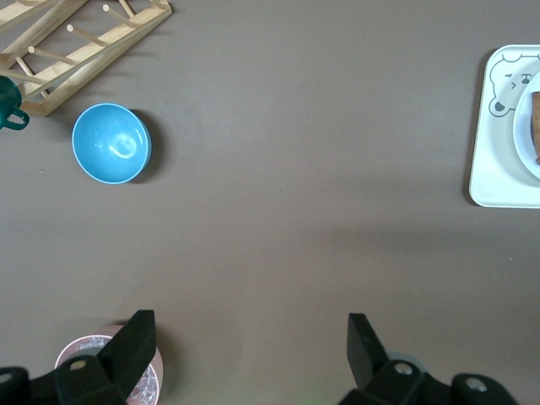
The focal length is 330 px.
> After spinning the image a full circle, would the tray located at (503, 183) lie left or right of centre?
right
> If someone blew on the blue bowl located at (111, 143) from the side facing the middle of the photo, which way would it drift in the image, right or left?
left
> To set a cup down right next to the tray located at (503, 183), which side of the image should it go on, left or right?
right
